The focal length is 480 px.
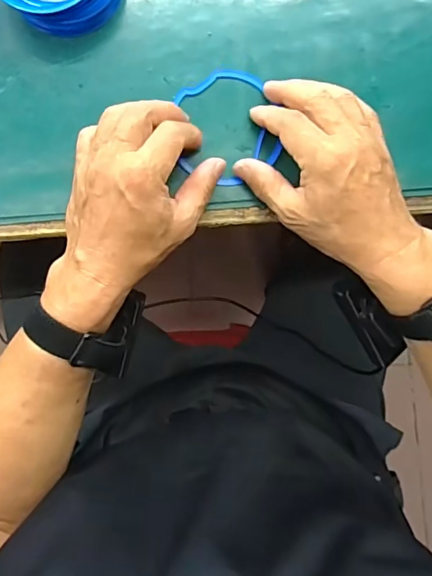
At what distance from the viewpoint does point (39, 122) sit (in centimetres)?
36.1

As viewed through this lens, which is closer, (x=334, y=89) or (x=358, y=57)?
(x=334, y=89)

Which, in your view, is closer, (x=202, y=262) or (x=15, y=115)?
(x=15, y=115)

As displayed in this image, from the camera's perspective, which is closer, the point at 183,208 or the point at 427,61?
the point at 183,208

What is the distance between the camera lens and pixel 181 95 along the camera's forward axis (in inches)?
14.58

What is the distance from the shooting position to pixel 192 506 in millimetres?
297

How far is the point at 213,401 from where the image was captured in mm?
482

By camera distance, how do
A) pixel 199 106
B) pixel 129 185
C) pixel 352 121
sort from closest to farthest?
pixel 129 185
pixel 352 121
pixel 199 106

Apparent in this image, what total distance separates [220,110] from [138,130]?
9.0cm

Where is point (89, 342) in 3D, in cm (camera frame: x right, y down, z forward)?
(-8.9, 3.7, 33.7)

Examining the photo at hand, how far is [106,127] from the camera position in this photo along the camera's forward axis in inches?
12.82

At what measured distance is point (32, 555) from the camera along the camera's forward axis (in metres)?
0.277

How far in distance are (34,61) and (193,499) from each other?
1.119 ft

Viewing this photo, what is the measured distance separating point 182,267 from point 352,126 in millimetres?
878

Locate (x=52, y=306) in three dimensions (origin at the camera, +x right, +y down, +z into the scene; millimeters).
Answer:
(-116, 12, 335)

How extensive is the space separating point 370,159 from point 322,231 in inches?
2.27

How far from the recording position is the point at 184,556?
0.256 metres

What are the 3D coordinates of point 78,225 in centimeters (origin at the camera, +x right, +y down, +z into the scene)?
(-10.2, -4.7, 34.3)

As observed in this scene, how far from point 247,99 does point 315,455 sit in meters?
0.297

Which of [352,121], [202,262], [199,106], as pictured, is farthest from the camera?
[202,262]

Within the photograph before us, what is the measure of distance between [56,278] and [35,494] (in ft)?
0.498

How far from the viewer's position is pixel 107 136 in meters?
0.323

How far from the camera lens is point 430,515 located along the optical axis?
3.918ft
